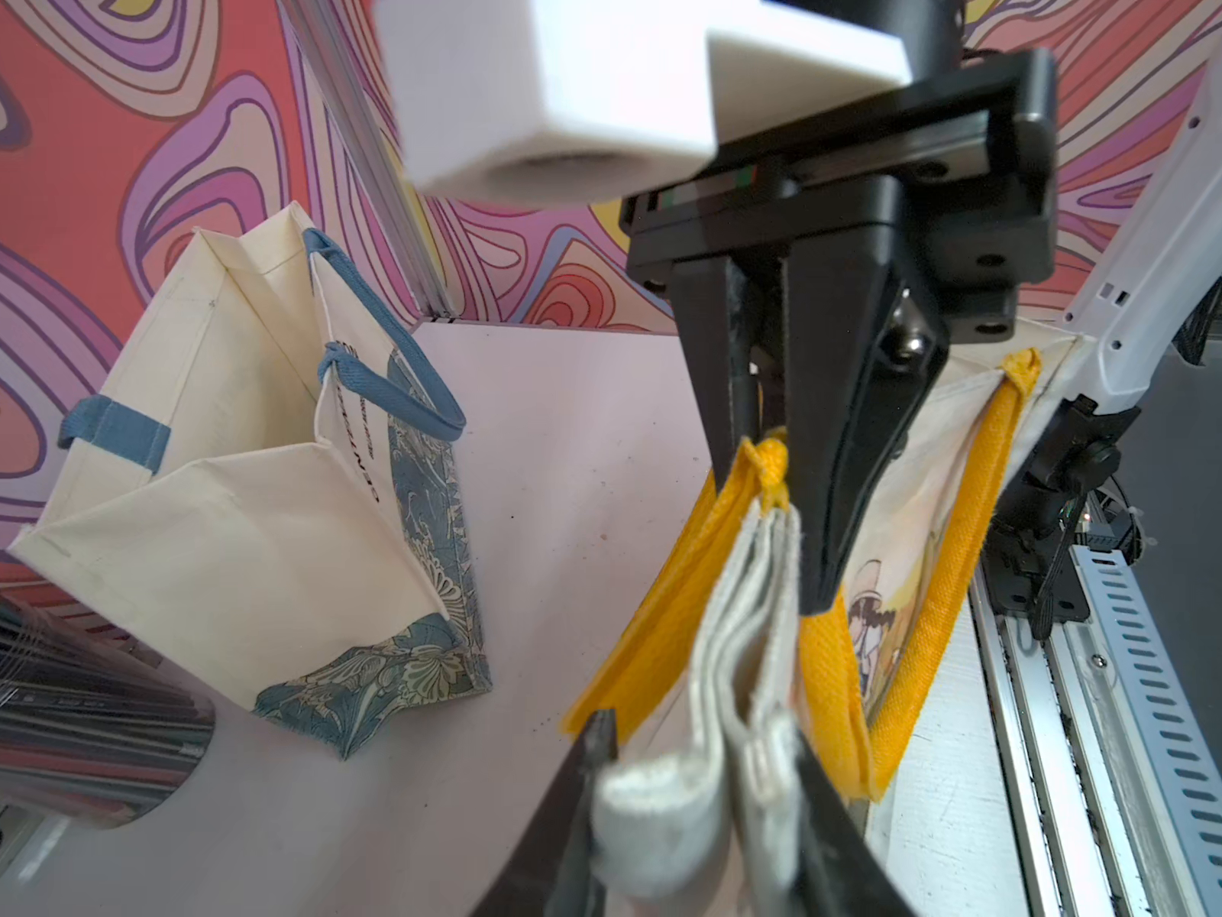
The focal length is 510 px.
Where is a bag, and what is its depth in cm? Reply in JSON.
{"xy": [253, 520], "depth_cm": 25.2}
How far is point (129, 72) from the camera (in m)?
0.45
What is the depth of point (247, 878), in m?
0.33
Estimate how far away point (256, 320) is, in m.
0.44
